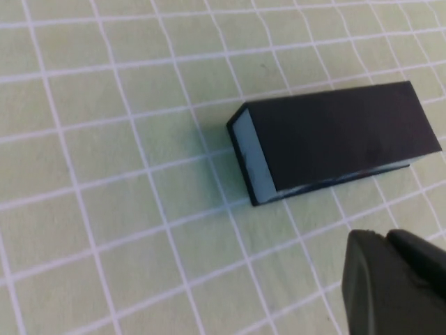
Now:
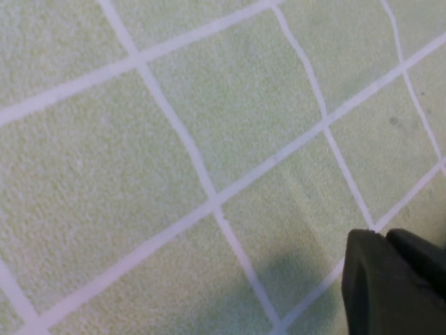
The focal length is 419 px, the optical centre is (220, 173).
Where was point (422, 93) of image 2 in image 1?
[286, 62]
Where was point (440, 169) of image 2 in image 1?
[291, 91]
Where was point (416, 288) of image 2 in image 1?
on the gripper
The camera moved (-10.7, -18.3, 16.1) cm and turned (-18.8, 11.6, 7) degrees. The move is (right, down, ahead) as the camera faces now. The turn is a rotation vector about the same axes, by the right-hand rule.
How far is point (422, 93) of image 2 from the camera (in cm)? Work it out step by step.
Same point in image 1: (286, 62)
Lens distortion: small
Without the rotation = (286, 62) rotated by (18.8, -11.6, -7) degrees = (178, -107)
Disparity in x = 178 - 422 = -244 px
Pixels from centre = 178 - 220 = -42 px
Depth = (focal length · move right - pixels from centre · move ahead) / disparity = (419 · (-10.7) - (-42) · 16.1) / (-244) = (-4483.3 - (-676.2)) / (-244) = -3807.1 / (-244) = 15.6 cm
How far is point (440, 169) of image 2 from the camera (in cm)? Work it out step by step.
Same point in image 1: (291, 91)
Lens distortion: small
Without the rotation = (291, 91) rotated by (18.8, -11.6, -7) degrees = (188, -70)
Disparity in x = 188 - 440 = -252 px
Pixels from centre = 188 - 220 = -32 px
Depth = (focal length · move right - pixels from centre · move ahead) / disparity = (419 · (-10.7) - (-32) · 16.1) / (-252) = (-4483.3 - (-515.2)) / (-252) = -3968.1 / (-252) = 15.7 cm
